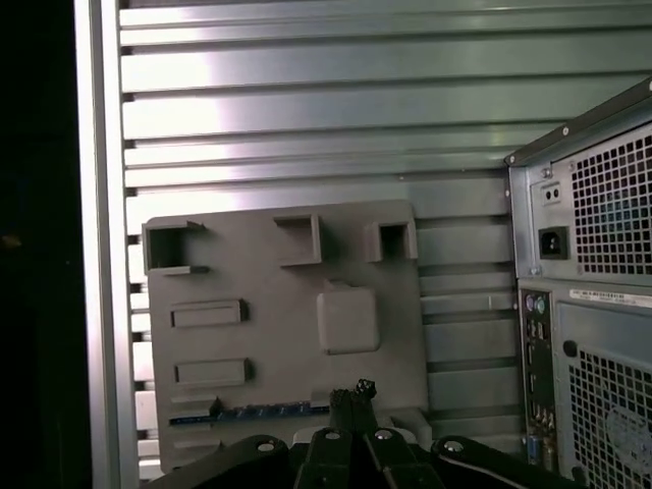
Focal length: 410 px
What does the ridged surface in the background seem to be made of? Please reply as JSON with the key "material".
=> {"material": "metal"}
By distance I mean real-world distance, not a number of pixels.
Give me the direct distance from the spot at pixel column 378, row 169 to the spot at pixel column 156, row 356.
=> About 234mm.
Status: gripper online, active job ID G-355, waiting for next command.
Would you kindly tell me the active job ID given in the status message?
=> Job ID G-355
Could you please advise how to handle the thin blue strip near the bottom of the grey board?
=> Hold it gently by its ends or edges and avoid bending it.
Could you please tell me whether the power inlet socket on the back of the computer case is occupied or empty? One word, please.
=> Empty
